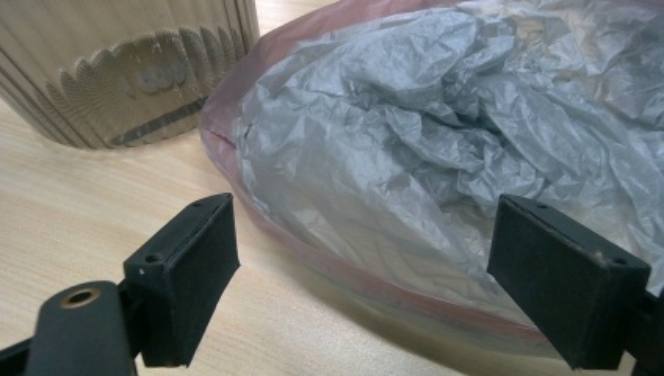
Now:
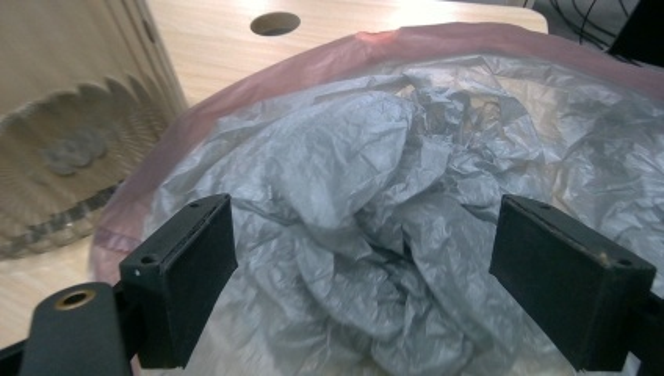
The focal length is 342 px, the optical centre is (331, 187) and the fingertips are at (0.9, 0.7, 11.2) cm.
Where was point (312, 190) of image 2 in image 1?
[394, 75]
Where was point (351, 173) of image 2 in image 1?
[430, 57]
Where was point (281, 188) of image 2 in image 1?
[366, 76]
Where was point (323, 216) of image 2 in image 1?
[410, 86]
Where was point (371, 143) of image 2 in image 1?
[446, 34]
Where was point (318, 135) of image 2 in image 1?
[395, 38]
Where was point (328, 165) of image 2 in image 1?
[407, 57]
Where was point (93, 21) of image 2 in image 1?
out of view
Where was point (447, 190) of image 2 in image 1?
[510, 74]
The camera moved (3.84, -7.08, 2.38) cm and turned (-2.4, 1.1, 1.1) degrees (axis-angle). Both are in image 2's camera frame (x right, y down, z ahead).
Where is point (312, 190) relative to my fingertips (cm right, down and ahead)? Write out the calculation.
Match in image 1: (394, 75)
Lens distortion: small
Without the rotation = (394, 75) rotated by (2.4, -1.1, -1.1) degrees = (386, 58)
Parallax in y = 58 - 190 = -132 px
Pixels from centre = 58 - 187 = -129 px
Depth = (focal length * move down - pixels from centre * move ahead) / parallax = (342 * (-7.08) - (-129) * 2.38) / (-132) = (-2421.36 - (-307.02)) / (-132) = -2114.34 / (-132) = 16.0 cm
Right of the camera = (x - centre x) * depth / focal length = (312 - 331) * 16.0 / 342 = -0.9 cm
Down from the camera = (y - centre y) * depth / focal length = (190 - 187) * 16.0 / 342 = 0.1 cm
From the fingertips = (right, down, depth) - fingertips = (-0.9, 0.1, 16.0) - (0.9, 0.7, 11.2) = (-1.8, -0.6, 4.8) cm
Would the fingertips close on that exact spot? no
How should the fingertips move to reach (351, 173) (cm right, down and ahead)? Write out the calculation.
Match in image 1: (430, 57)
Lens distortion: small
Without the rotation = (430, 57) rotated by (2.4, -1.1, -1.1) degrees = (422, 39)
Parallax in y = 39 - 173 = -134 px
Pixels from centre = 39 - 187 = -148 px
Depth = (focal length * move down - pixels from centre * move ahead) / parallax = (342 * (-7.08) - (-148) * 2.38) / (-134) = (-2421.36 - (-352.24)) / (-134) = -2069.12 / (-134) = 15.4 cm
Right of the camera = (x - centre x) * depth / focal length = (351 - 331) * 15.4 / 342 = 0.9 cm
Down from the camera = (y - centre y) * depth / focal length = (173 - 187) * 15.4 / 342 = -0.6 cm
From the fingertips = (right, down, depth) - fingertips = (0.9, -0.6, 15.4) - (0.9, 0.7, 11.2) = (0.0, -1.3, 4.2) cm
Would the fingertips close on that exact spot? no
